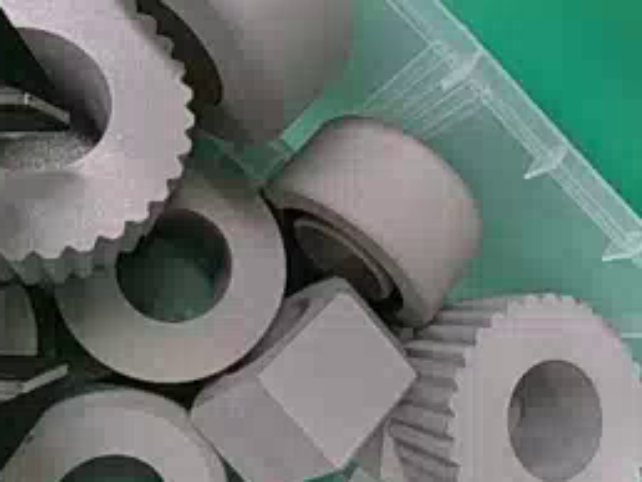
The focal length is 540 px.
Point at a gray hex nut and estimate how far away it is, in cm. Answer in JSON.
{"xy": [287, 416], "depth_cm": 20.0}
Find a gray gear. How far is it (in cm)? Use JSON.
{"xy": [38, 204], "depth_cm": 16.1}
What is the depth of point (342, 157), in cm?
22.3
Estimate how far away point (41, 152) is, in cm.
21.9
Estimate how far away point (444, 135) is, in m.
0.22
